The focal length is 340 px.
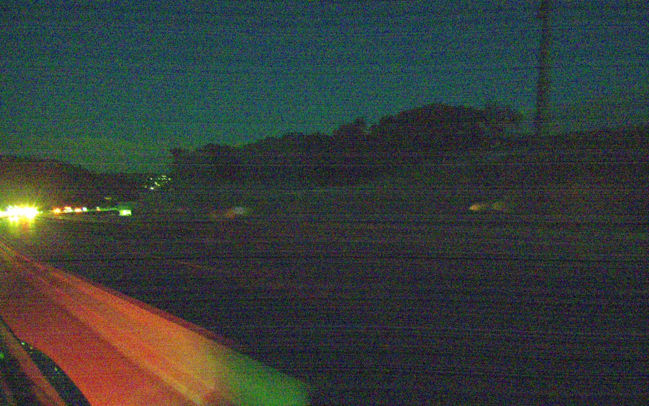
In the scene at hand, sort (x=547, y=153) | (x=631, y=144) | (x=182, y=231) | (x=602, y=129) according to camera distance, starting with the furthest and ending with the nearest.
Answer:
(x=602, y=129) > (x=547, y=153) > (x=631, y=144) > (x=182, y=231)

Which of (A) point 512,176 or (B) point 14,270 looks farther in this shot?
(A) point 512,176

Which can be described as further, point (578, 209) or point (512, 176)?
point (512, 176)

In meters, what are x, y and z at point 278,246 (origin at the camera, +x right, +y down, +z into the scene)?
(-1.52, 1.60, 12.52)

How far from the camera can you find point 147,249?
12.6 m

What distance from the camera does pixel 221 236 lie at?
16.8 m

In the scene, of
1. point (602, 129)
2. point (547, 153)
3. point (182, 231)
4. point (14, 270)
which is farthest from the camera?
point (602, 129)

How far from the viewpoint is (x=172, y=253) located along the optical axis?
11.3m

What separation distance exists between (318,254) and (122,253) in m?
6.61

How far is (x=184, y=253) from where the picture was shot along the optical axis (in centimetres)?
1136

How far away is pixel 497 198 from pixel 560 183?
34.6ft

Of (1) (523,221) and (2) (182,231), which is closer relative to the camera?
(2) (182,231)

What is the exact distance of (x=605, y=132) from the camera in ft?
257

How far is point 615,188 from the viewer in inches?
2169

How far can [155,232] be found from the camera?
67.0 ft

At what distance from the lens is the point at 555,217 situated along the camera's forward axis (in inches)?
2096

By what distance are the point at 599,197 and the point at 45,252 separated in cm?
7067

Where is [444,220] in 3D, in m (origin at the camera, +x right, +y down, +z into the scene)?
(23.75, 3.50, 64.18)

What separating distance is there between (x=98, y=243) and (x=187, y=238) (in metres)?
3.71

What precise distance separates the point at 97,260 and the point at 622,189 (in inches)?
2788

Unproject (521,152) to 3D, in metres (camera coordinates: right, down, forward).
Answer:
(44.73, -10.57, 74.60)

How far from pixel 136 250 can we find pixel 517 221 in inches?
2321

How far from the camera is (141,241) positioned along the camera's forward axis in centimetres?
1591
